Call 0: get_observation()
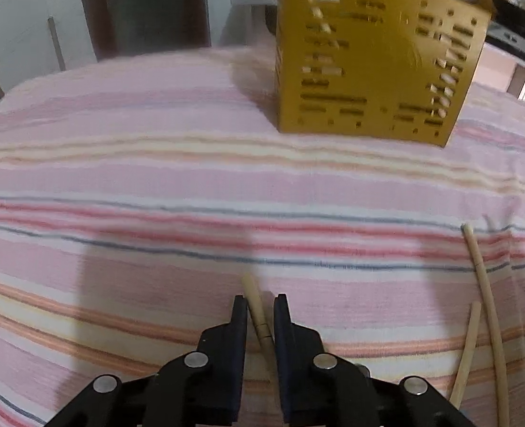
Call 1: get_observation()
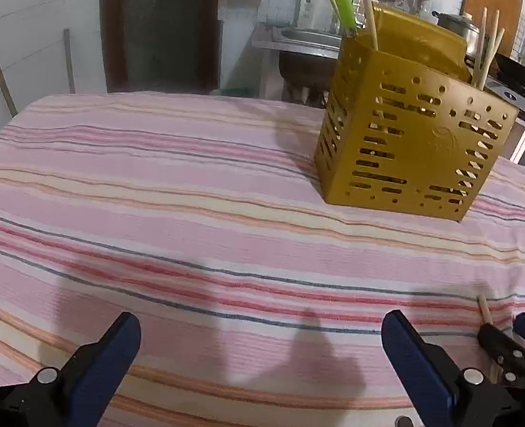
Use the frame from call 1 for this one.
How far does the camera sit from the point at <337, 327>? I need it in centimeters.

15.9 cm

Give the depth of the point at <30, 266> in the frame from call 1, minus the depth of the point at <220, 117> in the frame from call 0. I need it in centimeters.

-7.5 cm

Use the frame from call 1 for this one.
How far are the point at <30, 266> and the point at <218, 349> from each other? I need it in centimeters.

14.4 cm

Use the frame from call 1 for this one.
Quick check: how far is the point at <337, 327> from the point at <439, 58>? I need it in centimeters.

25.4 cm

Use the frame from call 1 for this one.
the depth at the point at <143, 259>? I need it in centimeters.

17.7 cm

